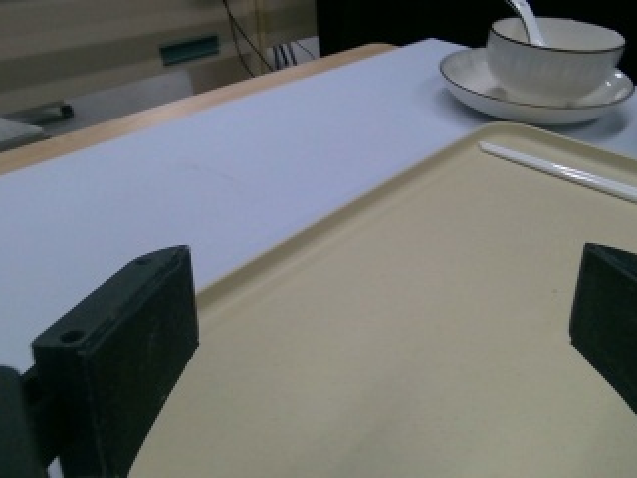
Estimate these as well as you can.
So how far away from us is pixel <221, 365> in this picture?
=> 19.5 cm
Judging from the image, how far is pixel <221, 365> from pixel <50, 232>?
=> 16.4 cm
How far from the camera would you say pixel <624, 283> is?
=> 8.0 cm
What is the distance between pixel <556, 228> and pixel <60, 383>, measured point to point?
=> 27.8 cm
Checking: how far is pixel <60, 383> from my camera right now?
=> 6.1 cm
